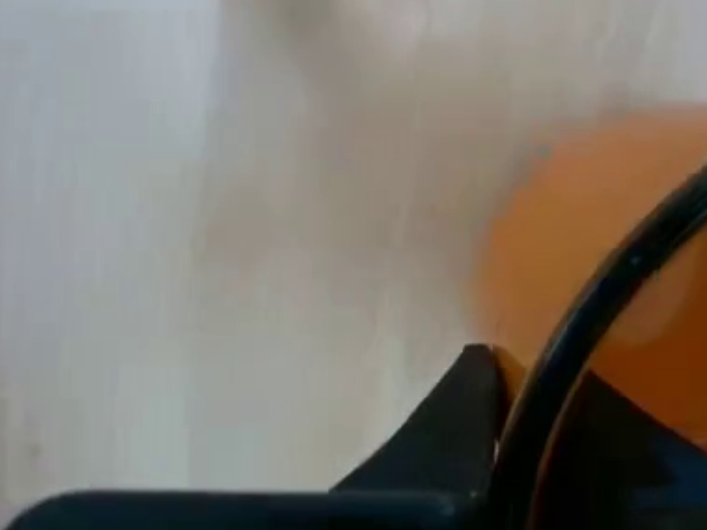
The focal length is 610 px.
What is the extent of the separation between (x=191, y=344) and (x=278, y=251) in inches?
1.36

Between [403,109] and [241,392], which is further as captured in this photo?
[241,392]

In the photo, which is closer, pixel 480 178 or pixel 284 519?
pixel 284 519

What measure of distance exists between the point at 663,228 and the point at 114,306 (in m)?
0.139

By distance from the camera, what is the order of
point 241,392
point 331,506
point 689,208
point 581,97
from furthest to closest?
point 241,392
point 581,97
point 689,208
point 331,506

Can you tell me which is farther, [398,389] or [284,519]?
[398,389]

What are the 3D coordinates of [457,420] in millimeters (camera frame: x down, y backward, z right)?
(19, -73, 13)

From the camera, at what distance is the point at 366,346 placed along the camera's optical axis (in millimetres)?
169

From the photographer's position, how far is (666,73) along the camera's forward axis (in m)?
0.148

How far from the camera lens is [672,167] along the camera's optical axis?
0.154m

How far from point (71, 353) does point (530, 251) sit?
4.84 inches

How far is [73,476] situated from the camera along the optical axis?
0.178 m

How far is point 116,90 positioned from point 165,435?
0.091 meters

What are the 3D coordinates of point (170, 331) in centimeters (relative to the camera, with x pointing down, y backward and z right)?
(1.7, -16.7, -4.7)

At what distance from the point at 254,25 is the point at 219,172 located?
0.036 meters

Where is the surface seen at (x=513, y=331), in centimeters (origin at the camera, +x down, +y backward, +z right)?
(1.9, -16.8, 4.6)

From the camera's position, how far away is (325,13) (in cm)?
14.4

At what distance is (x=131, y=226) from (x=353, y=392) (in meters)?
0.072

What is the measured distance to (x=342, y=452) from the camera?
7.00 inches

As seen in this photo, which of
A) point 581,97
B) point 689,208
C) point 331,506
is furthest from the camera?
point 581,97

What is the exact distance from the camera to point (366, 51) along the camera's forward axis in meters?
0.147

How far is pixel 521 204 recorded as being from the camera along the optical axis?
0.158m

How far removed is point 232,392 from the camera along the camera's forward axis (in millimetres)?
172
